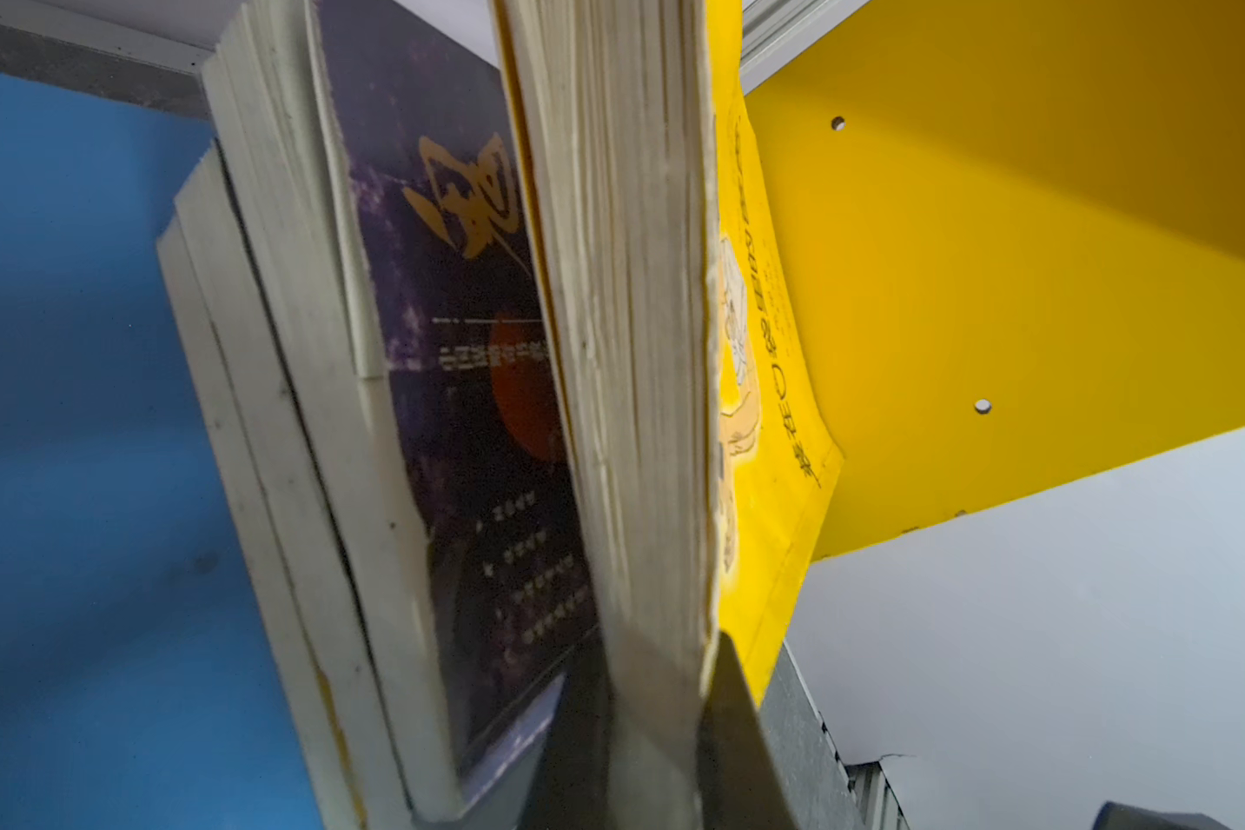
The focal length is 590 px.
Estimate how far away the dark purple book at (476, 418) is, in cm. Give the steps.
Real size ≈ 14.6 cm
Opposite edges: (391, 0), (540, 729)
Size in the image = sqrt((540 - 391)^2 + (729 - 0)^2) = 744 px
Distance = focal length * real size / size in the image = 590 * 14.6 / 744 = 11.6 cm
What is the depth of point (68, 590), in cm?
10.1
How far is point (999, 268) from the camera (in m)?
0.23
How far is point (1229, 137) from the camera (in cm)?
19.6
